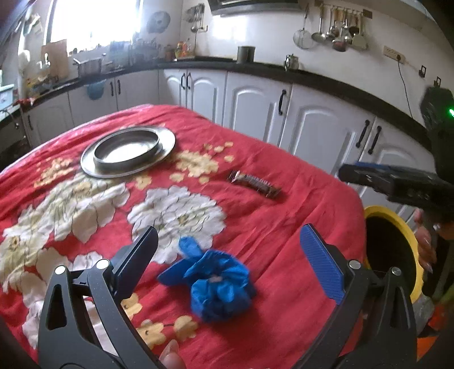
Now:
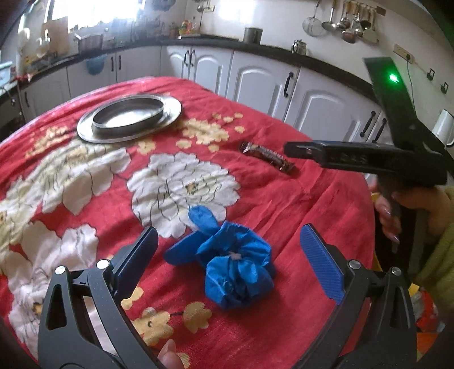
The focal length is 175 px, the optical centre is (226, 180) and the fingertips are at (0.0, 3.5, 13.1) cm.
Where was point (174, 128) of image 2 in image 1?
[168, 161]
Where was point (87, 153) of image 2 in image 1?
[91, 187]
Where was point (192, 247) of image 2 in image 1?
[181, 272]
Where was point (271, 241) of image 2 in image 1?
[253, 265]
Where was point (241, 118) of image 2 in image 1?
[231, 147]
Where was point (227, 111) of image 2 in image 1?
[218, 141]
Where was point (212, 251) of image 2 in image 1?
[196, 275]
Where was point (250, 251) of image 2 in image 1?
[230, 274]
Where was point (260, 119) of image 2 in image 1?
[250, 146]
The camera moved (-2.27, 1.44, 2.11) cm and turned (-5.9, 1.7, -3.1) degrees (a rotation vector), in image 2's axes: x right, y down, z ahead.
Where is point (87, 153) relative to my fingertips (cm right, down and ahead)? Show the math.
In image 1: (91, 187)
Lens distortion: too large to triangulate
Estimated depth: about 17.1 cm
Right of the camera: about -18.1 cm
Down from the camera: about -3.6 cm
From the fingertips = (right, down, depth) - fingertips = (-18.1, -3.6, 17.1) - (0.0, 3.5, 13.1) = (-18.1, -7.1, 4.0) cm
Between the fingers? no
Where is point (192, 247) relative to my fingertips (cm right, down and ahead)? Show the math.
In image 1: (181, 272)
Lens distortion: too large to triangulate
Estimated depth: about 11.4 cm
Right of the camera: about -2.4 cm
Down from the camera: about 4.7 cm
From the fingertips = (right, down, depth) - fingertips = (-2.4, 4.7, 11.4) - (0.0, 3.5, 13.1) = (-2.4, 1.2, -1.7) cm
Between the fingers? maybe
